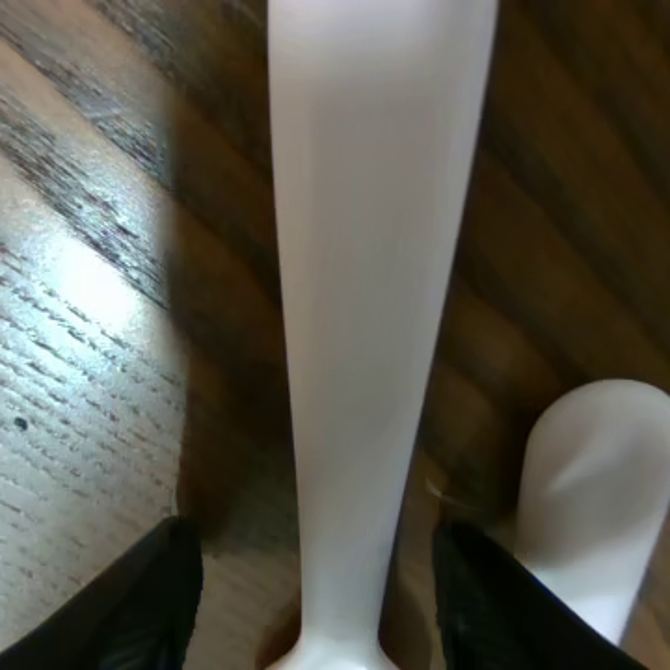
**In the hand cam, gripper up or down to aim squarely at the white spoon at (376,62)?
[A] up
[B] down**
A

